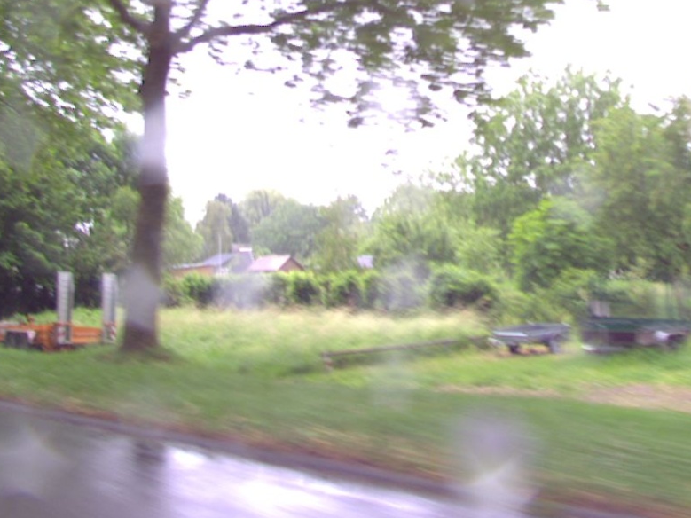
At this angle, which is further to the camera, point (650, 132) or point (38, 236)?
point (38, 236)

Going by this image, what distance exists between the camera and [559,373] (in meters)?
19.3

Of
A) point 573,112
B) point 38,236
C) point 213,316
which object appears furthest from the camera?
point 573,112

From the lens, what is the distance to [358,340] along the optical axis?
2420 centimetres

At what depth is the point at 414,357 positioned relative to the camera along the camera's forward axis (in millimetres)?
23283

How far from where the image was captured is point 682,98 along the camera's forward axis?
34117mm

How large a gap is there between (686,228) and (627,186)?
2.90m

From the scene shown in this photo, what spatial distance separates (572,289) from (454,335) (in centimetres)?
642

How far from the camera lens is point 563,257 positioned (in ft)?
114

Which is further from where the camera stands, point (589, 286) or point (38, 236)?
point (38, 236)

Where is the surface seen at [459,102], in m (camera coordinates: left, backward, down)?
(-2.33, -17.80, -3.08)

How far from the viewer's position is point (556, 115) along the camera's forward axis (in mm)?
59284

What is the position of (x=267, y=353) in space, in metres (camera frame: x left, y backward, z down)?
(2.03, -23.62, 2.43)

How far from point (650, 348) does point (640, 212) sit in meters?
18.5

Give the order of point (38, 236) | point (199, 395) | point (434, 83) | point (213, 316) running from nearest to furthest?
point (199, 395), point (434, 83), point (213, 316), point (38, 236)

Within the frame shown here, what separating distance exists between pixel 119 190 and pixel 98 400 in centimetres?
3813

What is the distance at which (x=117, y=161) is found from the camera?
1806 inches

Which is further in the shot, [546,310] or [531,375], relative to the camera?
[546,310]

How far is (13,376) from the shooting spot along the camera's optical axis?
1229 cm

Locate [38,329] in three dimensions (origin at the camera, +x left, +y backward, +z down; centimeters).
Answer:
(1079, -3212, 245)

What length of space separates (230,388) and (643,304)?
2425cm

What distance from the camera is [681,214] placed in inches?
1497

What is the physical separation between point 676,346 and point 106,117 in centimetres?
1697
